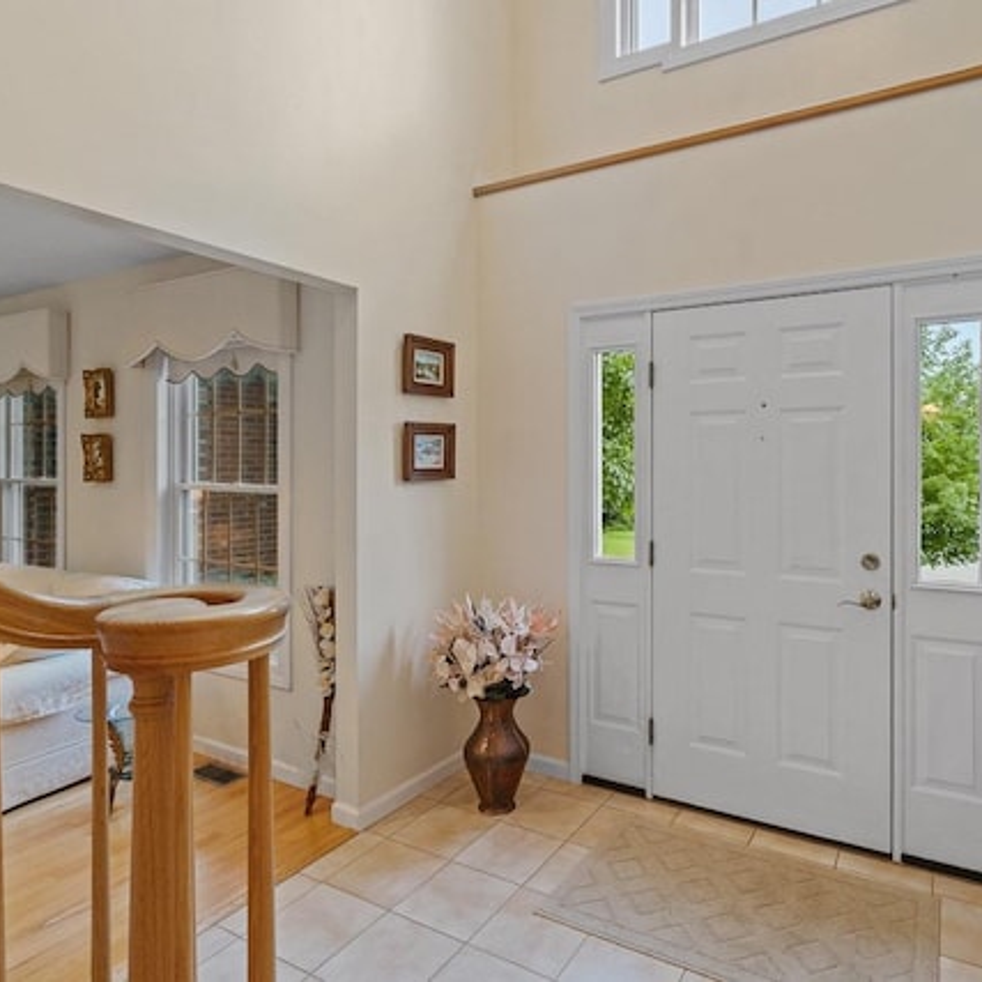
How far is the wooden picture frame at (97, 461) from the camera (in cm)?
382.0
